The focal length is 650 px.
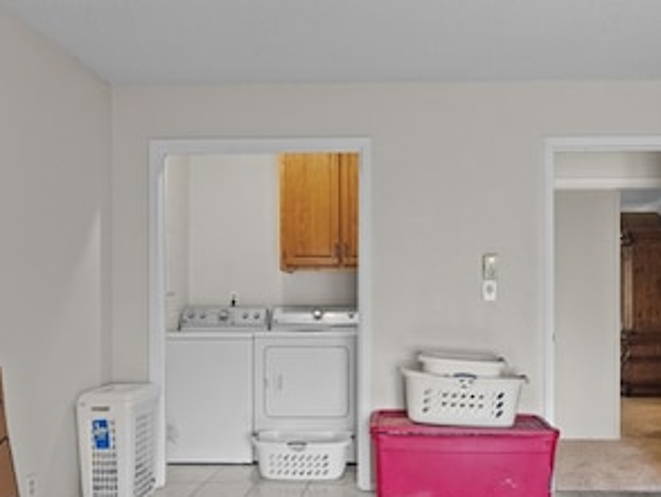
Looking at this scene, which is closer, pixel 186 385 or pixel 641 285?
pixel 186 385

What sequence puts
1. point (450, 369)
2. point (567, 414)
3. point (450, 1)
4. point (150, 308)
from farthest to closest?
point (567, 414), point (150, 308), point (450, 369), point (450, 1)

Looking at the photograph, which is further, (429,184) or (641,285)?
(641,285)

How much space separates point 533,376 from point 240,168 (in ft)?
8.88

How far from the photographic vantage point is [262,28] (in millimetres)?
3144

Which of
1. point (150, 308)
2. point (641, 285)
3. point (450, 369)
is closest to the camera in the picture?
point (450, 369)

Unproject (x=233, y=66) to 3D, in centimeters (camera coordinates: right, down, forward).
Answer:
(-50, -96, 367)

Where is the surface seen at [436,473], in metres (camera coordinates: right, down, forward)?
(0.53, 1.12, 3.14)

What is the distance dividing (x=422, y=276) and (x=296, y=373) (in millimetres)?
1093

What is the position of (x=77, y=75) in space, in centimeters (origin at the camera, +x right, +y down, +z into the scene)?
(-130, -89, 365)

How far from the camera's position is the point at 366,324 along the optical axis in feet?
12.3

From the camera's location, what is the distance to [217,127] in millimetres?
3964

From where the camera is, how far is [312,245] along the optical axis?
15.7 ft

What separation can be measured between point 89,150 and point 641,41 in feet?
9.54

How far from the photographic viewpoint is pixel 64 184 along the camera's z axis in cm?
344

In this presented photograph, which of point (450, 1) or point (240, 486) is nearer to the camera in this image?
point (450, 1)

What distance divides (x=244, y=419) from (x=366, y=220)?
155 centimetres

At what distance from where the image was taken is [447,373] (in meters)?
3.31

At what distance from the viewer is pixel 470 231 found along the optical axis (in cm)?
374

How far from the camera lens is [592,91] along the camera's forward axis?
3.72m

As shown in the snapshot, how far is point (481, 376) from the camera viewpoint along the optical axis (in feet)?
10.8

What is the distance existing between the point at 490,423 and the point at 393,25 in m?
1.98

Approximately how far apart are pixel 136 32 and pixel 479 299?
7.31ft
